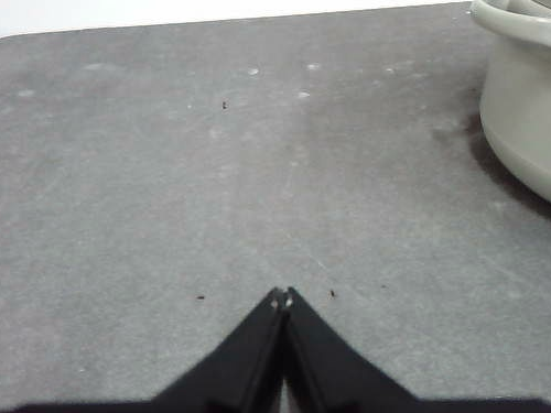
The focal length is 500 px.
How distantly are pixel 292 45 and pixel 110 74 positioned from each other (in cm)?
21.5

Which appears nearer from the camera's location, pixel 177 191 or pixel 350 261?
pixel 350 261

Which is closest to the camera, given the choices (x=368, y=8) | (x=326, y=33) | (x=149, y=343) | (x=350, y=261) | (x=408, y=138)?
(x=149, y=343)

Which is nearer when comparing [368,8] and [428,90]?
[428,90]

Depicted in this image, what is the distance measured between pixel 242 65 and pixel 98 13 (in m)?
0.280

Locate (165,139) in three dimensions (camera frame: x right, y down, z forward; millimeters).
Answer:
(-95, -58, 433)

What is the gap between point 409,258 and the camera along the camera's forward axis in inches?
11.63

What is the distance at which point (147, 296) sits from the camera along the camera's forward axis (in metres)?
0.283

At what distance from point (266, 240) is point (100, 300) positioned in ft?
0.335

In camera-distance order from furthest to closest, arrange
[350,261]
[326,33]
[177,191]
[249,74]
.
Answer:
[326,33], [249,74], [177,191], [350,261]

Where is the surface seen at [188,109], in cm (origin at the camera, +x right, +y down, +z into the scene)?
(-8.3, -9.3, 47.9)

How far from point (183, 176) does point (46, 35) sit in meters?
0.458

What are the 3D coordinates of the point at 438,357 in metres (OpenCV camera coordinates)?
(0.078, 0.072, 0.240)

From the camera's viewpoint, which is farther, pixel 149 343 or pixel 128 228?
pixel 128 228

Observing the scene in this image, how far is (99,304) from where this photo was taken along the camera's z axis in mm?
281

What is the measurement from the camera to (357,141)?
41.0 centimetres

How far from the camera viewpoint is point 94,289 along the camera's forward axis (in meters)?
0.291

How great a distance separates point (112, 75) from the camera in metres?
0.562

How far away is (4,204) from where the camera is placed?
36.7 cm

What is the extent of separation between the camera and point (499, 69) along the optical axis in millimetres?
315

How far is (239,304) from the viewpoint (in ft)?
0.898

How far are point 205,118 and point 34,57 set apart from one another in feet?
1.008

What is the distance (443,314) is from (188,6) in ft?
1.965
